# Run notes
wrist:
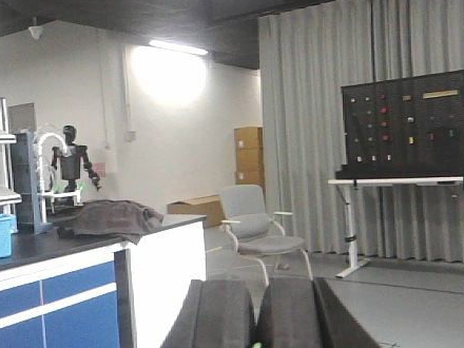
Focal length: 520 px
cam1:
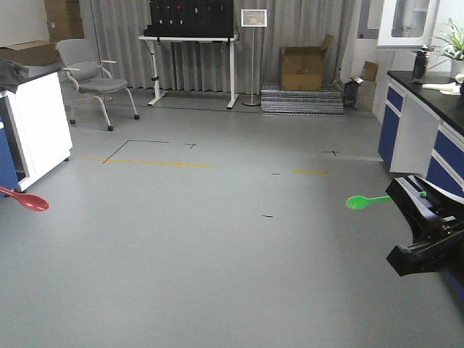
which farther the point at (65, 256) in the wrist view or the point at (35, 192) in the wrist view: the point at (35, 192) in the wrist view
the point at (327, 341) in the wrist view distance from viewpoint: 0.09m
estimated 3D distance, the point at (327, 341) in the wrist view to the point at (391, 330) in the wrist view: 3.11m
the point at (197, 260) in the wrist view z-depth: 2.92m
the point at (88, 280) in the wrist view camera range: 2.33m
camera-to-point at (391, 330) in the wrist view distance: 2.94m
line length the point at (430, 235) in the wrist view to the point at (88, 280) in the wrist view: 3.01m
